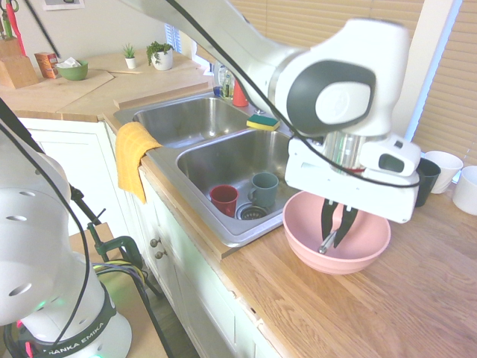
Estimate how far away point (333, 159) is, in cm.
41.4
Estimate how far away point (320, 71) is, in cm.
30.8
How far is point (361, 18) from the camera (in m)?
0.337
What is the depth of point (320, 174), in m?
0.464
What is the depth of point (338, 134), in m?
0.394
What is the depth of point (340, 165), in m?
0.426
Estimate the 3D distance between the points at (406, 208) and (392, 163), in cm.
7.0
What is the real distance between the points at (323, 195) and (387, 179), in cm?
10.6
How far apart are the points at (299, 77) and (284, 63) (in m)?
0.039
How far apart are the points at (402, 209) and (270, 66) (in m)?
0.262
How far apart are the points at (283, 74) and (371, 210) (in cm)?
24.3
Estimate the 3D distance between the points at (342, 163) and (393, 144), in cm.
7.0
